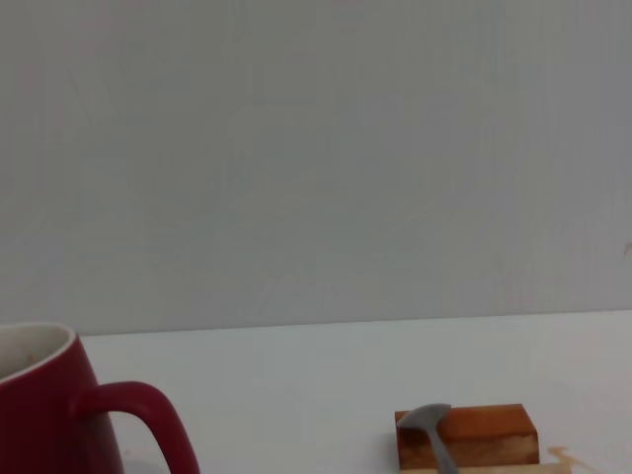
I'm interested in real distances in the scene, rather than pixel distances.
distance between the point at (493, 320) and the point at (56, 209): 13 inches
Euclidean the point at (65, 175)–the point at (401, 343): 11 inches
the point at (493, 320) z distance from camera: 17 inches
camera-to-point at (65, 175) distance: 18 inches
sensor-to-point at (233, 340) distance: 18 inches
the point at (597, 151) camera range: 16 inches
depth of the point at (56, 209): 18 inches
